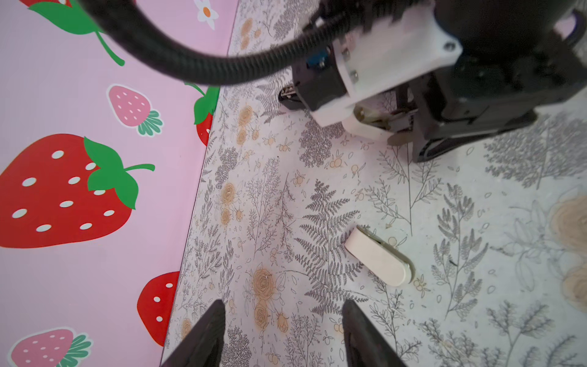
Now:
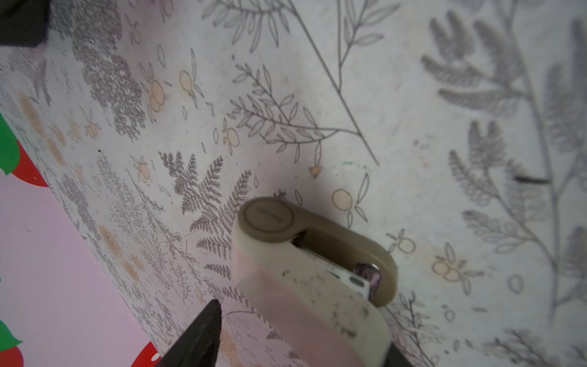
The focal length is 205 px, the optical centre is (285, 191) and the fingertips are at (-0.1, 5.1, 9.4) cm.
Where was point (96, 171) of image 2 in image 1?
[263, 161]
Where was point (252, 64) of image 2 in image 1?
[385, 182]
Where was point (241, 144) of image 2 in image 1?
[362, 200]
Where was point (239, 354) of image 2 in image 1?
[271, 301]
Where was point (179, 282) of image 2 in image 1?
[264, 239]
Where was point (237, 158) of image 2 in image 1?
[357, 203]
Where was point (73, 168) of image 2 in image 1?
[245, 150]
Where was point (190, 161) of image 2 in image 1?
[331, 191]
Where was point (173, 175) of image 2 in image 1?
[316, 191]
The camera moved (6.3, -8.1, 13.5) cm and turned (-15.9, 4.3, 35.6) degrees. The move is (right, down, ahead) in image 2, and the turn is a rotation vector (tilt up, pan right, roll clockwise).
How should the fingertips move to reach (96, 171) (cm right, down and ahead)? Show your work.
Same point in image 1: (263, 161)
Lens distortion: small
With the camera's turn undone = (263, 161) rotated by (15.9, -4.3, -35.6) degrees = (213, 128)
Parallax in x = 213 - 96 = 117 px
Pixels from centre = 213 - 285 = -72 px
Depth = (focal length * move right - pixels from centre * move ahead) / parallax = (205 * 6.3 - (-72) * 13.5) / 117 = (1291.5 - (-972)) / 117 = 2263.5 / 117 = 19.3 cm
Right of the camera = (x - centre x) * depth / focal length = (96 - 285) * 19.3 / 205 = -17.8 cm
Down from the camera = (y - centre y) * depth / focal length = (171 - 191) * 19.3 / 205 = -1.9 cm
From the fingertips = (right, down, depth) - fingertips = (-17.8, -1.9, 19.3) - (-0.1, 5.1, 9.4) = (-17.7, -7.0, 9.9) cm
Between the fingers? no
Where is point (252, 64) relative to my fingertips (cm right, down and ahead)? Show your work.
Same point in image 1: (385, 182)
Lens distortion: small
With the camera's turn undone = (385, 182) rotated by (15.9, -4.3, -35.6) degrees = (333, 71)
Parallax in x = 333 - 252 = 81 px
Pixels from centre = 333 - 285 = 48 px
Depth = (focal length * move right - pixels from centre * move ahead) / parallax = (205 * 6.3 - 48 * 13.5) / 81 = (1291.5 - 648) / 81 = 643.5 / 81 = 7.9 cm
Right of the camera: about -1.3 cm
Down from the camera: about -4.6 cm
From the fingertips = (right, down, depth) - fingertips = (-1.3, -4.6, 7.9) - (-0.1, 5.1, 9.4) = (-1.2, -9.7, -1.5) cm
Between the fingers? no
